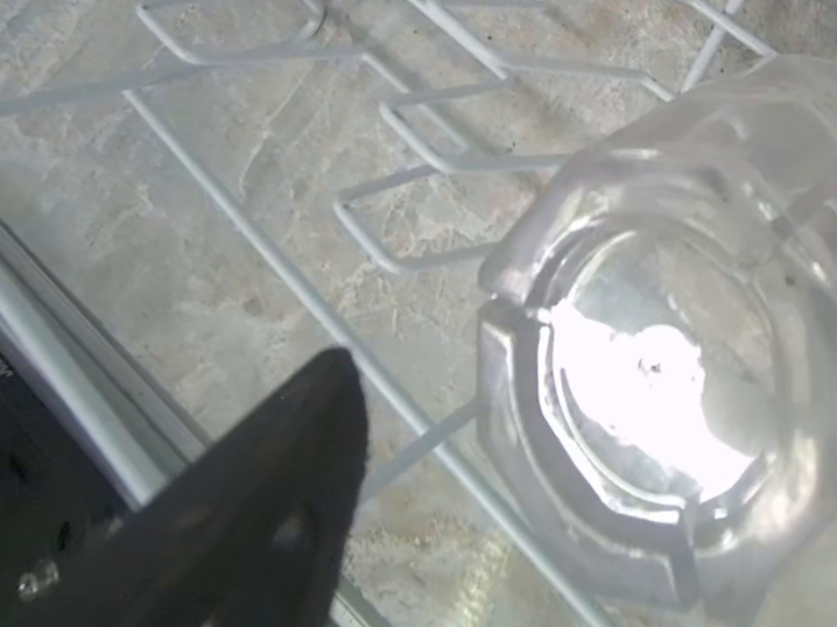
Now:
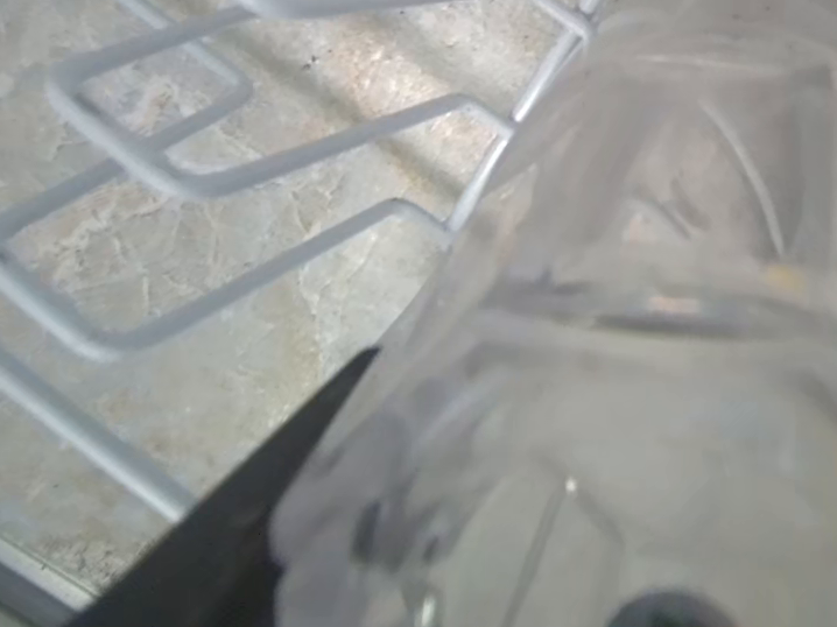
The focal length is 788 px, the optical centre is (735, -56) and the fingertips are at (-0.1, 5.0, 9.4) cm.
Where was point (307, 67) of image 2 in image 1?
[506, 148]
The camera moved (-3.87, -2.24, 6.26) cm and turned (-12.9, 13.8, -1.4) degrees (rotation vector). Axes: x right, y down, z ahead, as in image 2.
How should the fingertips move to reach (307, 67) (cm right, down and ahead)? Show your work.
Same point in image 1: (506, 148)
Lens distortion: small, but non-square pixels can throw off triangulation
Depth ~ 18.4 cm
Right of the camera ~ -10.0 cm
Down from the camera ~ 2.7 cm
Offset = (right, down, depth) - fingertips = (-10.0, 2.7, 18.4) - (-0.1, 5.0, 9.4) = (-9.9, -2.3, 9.0) cm
Would the fingertips close on that exact spot? no
